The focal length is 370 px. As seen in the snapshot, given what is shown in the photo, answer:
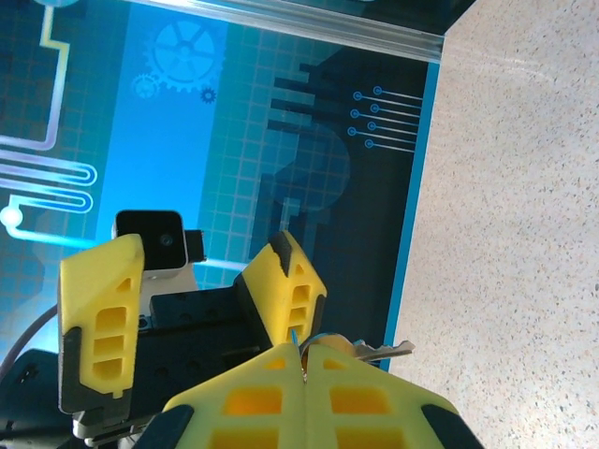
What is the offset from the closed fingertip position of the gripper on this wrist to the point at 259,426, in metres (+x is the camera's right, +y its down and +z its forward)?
(-0.008, -0.002, -0.034)

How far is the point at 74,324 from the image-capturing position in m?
0.128

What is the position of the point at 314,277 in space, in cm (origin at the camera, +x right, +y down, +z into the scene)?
(0.7, 2.4, 18.2)

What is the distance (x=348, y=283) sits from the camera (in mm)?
756

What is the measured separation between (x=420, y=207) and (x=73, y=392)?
2.010 ft

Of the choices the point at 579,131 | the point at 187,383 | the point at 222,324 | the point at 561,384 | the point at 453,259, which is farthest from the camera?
the point at 453,259

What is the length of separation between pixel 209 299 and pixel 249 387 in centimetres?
16.0

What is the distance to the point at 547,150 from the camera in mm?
365

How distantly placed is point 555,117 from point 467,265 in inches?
7.85

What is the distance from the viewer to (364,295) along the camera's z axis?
0.758m

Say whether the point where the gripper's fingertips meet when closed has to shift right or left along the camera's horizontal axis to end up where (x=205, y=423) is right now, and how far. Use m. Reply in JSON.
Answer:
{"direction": "left", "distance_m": 0.017}

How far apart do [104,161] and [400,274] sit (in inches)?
24.60

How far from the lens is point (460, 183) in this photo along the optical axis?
52.7 cm

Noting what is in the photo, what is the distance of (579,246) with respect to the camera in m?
0.309

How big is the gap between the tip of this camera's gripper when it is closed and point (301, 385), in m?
0.023

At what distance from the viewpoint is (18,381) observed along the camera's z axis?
218 mm

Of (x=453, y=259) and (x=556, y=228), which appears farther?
(x=453, y=259)

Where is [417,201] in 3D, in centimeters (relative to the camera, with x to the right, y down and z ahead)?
(21.9, -5.0, 68.6)

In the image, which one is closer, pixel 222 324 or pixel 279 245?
pixel 279 245

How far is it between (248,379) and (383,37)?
2.580ft

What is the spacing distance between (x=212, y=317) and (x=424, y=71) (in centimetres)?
72.7

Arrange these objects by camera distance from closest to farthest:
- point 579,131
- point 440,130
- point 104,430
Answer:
1. point 104,430
2. point 579,131
3. point 440,130

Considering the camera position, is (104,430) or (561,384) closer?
(104,430)

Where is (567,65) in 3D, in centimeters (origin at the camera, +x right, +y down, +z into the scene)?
(26.2, -16.1, 35.7)

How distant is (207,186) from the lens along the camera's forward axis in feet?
2.381

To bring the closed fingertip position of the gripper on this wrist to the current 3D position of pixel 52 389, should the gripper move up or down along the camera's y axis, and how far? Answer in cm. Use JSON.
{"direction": "down", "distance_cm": 6.4}

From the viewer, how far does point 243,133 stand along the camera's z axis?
2.393 ft
